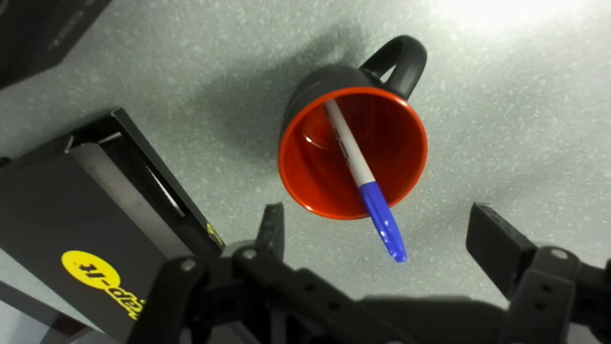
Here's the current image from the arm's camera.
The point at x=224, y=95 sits twenty-seven centimetres from the camera.
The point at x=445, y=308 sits nine centimetres from the camera.
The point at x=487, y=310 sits nine centimetres from the camera.
